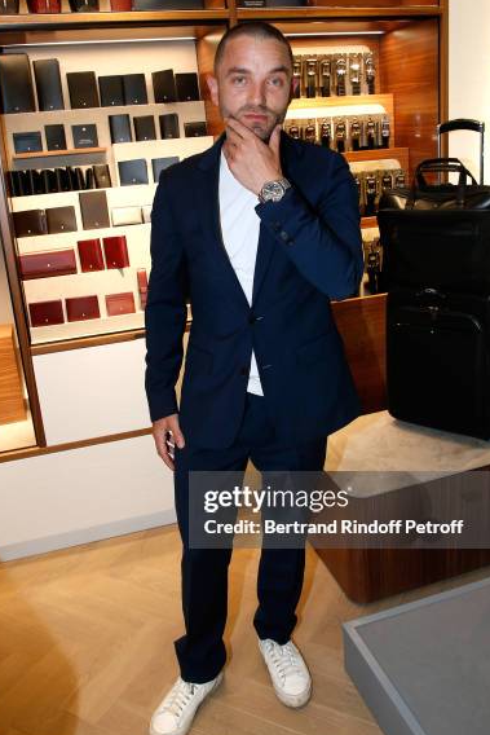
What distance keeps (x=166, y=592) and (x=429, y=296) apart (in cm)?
134

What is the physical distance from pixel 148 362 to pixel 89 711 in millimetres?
974

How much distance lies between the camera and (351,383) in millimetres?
1669

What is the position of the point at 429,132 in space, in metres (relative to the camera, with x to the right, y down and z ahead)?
(0.77, -0.97, 2.80)

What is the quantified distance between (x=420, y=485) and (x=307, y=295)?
88 centimetres

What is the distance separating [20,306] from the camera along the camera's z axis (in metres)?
2.35

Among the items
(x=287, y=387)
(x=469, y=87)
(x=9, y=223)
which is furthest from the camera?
(x=469, y=87)

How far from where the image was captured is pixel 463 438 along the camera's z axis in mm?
2255

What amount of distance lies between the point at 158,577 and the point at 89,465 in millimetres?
514

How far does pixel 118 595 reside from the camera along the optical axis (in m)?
2.33

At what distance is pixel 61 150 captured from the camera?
257 cm

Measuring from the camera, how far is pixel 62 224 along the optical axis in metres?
2.57

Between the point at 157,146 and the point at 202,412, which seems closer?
the point at 202,412

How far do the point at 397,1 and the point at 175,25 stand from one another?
94cm

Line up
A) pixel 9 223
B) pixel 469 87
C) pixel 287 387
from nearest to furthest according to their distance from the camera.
pixel 287 387, pixel 9 223, pixel 469 87

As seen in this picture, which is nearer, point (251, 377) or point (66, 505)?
point (251, 377)

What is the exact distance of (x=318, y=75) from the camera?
2.83m

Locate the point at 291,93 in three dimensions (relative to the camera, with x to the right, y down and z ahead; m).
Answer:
(0.10, -0.60, 1.50)

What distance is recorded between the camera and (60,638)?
2.13 meters

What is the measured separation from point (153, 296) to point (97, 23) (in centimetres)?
119

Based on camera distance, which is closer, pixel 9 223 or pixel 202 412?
pixel 202 412

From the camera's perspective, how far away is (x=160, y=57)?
267 cm

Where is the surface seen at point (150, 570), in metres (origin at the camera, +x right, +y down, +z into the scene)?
(-0.35, 0.75, 2.47)
